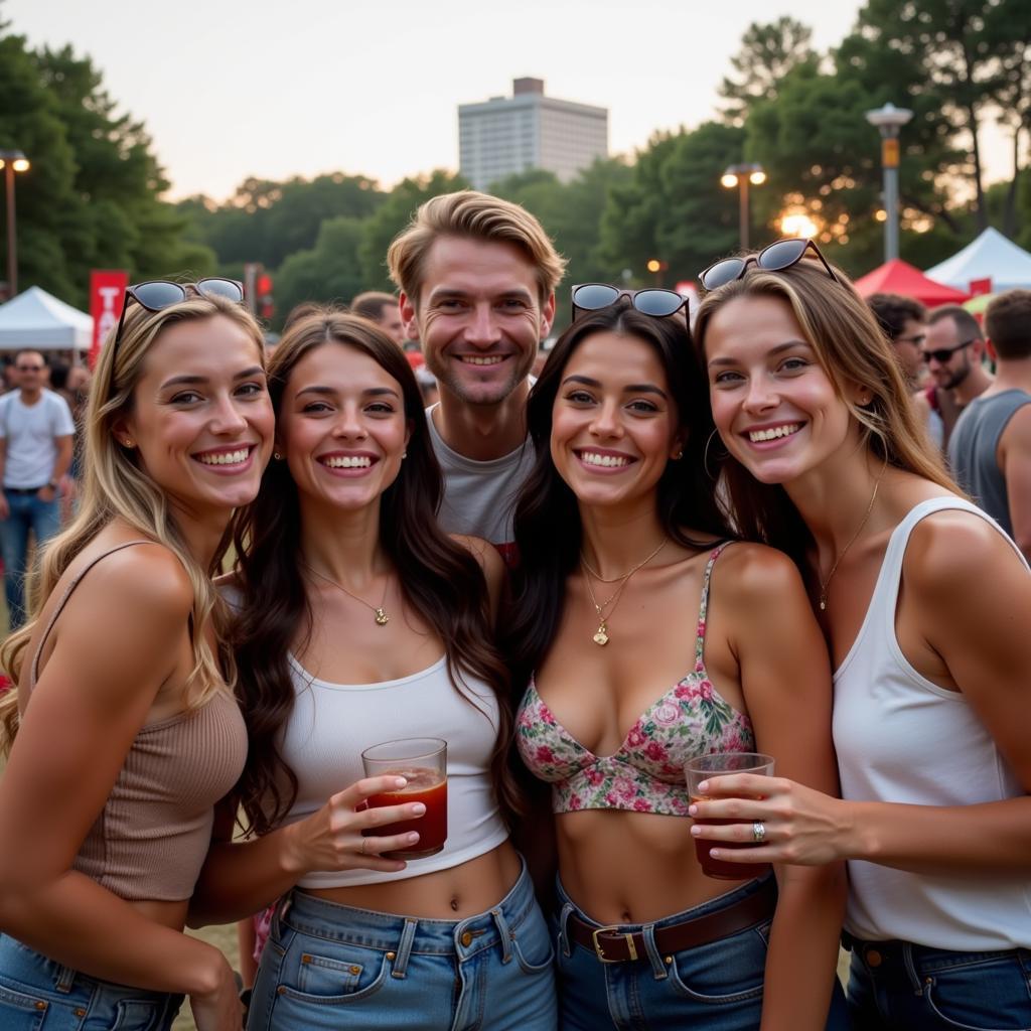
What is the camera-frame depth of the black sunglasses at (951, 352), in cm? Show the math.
Opposite edges: (922, 355), (973, 344)
Physical size across the view ≈ 34.2 cm
Size in the image = √((973 − 922)² + (355 − 344)²) = 52 px
Focal length ≈ 1130 px
Distance = focal length × physical size ÷ size in the image = 1130 × 34.2 ÷ 52 = 743.2 cm
